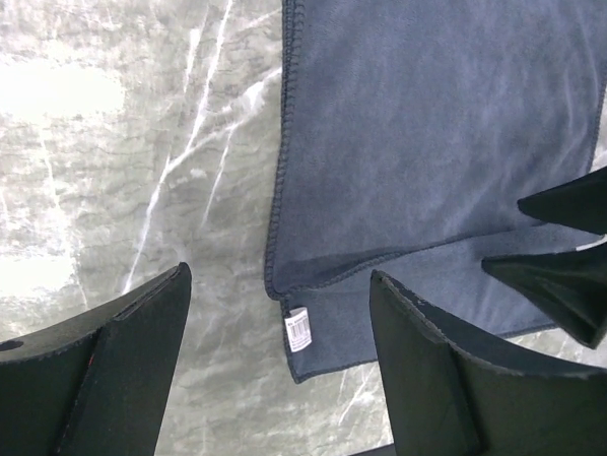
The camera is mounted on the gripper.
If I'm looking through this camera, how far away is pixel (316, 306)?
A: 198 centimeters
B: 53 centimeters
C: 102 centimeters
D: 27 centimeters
D: 27 centimeters
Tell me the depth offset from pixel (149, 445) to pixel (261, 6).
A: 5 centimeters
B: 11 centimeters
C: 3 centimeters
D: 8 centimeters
B: 11 centimeters
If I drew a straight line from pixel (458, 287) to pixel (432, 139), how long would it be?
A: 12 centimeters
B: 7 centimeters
A: 12 centimeters
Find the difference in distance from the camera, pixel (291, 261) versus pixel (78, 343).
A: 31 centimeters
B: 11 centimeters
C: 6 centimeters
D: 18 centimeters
D: 18 centimeters
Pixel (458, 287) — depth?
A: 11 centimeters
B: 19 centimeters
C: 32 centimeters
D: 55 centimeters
C: 32 centimeters
